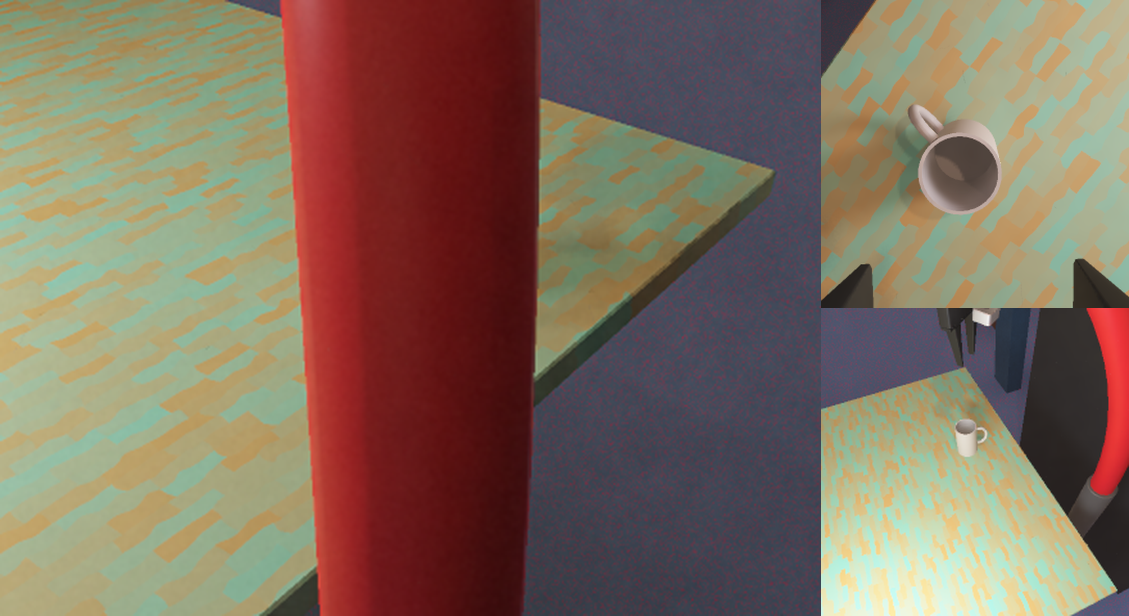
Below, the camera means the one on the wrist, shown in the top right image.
Q: Could you check if the mug located at (956, 163) is closer to the camera than 24 cm?
A: no
Q: Is the spot at (946, 177) less than 20 cm from the camera?
A: no
Q: please estimate depth for the spot at (1030, 63)
A: roughly 46.5 cm
Q: Please tell me the depth of the spot at (1099, 201) as seen from the camera.
A: roughly 49.0 cm
Q: Tell me the distance from the viewpoint to the spot at (1083, 159).
A: roughly 48.2 cm
Q: Not the pixel distance, the real one: how far is the spot at (1083, 159) from the mug located at (956, 163)?
A: roughly 13.7 cm
Q: How far from the camera would you say the spot at (931, 233) is?
A: roughly 49.8 cm
Q: the depth at the spot at (896, 92)?
A: roughly 47.1 cm
